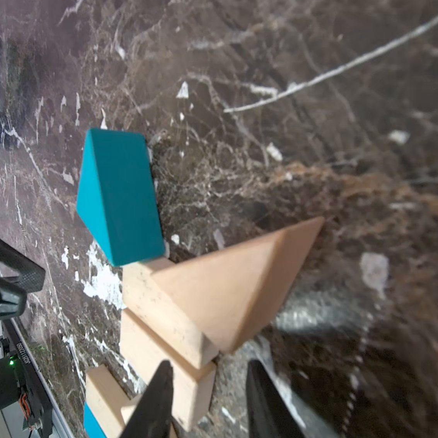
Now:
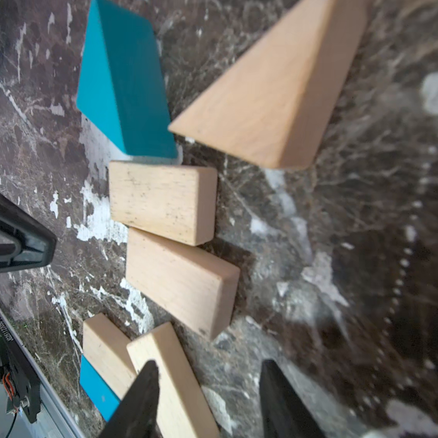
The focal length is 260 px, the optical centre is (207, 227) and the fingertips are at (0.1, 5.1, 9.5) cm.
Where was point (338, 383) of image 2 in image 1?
out of view
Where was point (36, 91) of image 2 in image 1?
[51, 157]
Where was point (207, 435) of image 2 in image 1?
out of view
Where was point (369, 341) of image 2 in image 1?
out of view
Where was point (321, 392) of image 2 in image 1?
out of view
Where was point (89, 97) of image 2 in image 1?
[82, 206]
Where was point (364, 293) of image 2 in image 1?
[317, 421]
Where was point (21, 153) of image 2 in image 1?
[38, 204]
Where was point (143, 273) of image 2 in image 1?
[133, 352]
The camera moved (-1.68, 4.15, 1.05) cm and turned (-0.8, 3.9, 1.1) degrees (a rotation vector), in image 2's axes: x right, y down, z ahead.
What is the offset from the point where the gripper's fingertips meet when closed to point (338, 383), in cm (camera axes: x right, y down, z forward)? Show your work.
Match in image 1: out of view, so can't triangulate
Depth ≈ 9.4 cm
Right of the camera ≈ 4.7 cm
Down from the camera ≈ 5.2 cm
From the fingertips = (right, down, depth) - fingertips = (4.7, 5.2, 9.4) - (0.1, 5.1, 9.5) = (4.6, 0.1, -0.1) cm
Is that point where the fingertips would close? maybe
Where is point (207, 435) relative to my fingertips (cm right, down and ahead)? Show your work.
Match in image 1: out of view, so can't triangulate
Depth ≈ 12.7 cm
Right of the camera ≈ 0.0 cm
Down from the camera ≈ 9.5 cm
From the fingertips = (right, down, depth) - fingertips = (0.0, 9.5, 12.7) - (0.1, 5.1, 9.5) = (-0.1, 4.4, 3.2) cm
Is that point where the fingertips would close? no
